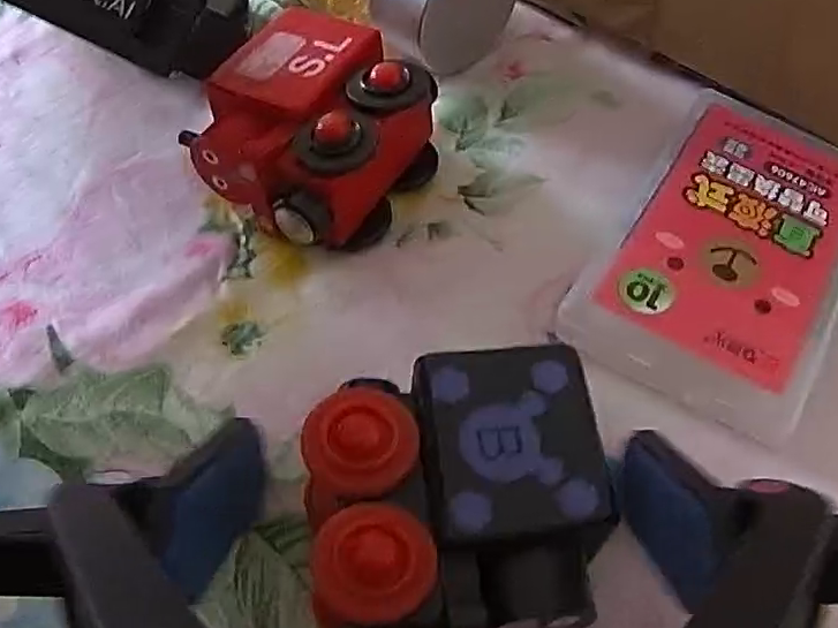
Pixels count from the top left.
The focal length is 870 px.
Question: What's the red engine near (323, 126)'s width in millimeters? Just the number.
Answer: 52

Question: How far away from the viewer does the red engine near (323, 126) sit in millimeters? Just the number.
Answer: 179

